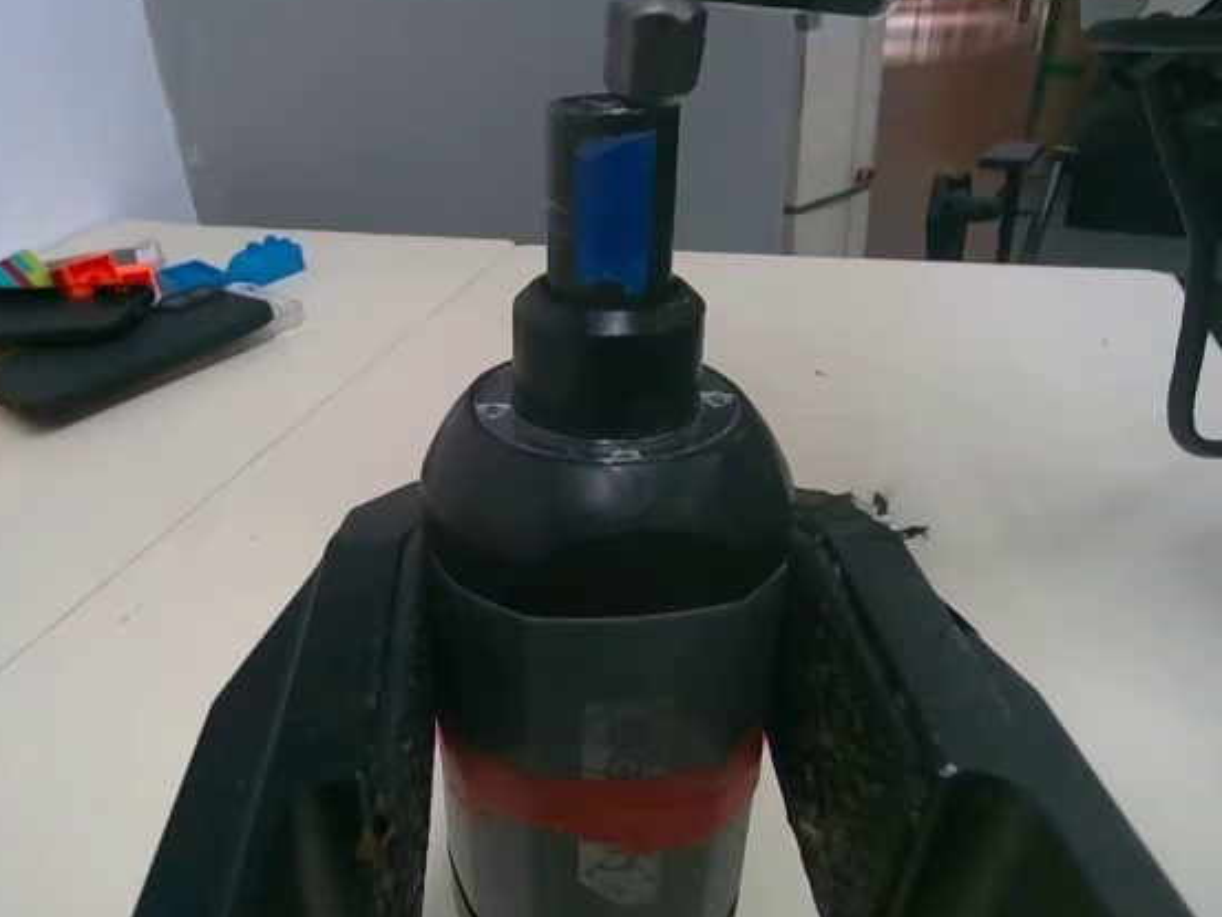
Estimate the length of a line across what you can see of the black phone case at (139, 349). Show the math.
True span ≈ 15.1 cm
Opposite edges: (0, 401), (268, 302)
Span in the image = √((268 − 0)² + (401 − 302)²) = 286 px
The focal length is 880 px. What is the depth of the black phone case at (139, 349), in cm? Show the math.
Depth = focal length × true span ÷ span in the image = 880 × 15.1 ÷ 286 = 46.5 cm
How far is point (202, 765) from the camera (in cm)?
6.2
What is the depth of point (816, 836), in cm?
7.4
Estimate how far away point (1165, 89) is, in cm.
20.5
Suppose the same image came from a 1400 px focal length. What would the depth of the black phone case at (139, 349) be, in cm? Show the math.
Depth = focal length × true span ÷ span in the image = 1400 × 15.1 ÷ 286 = 73.9 cm
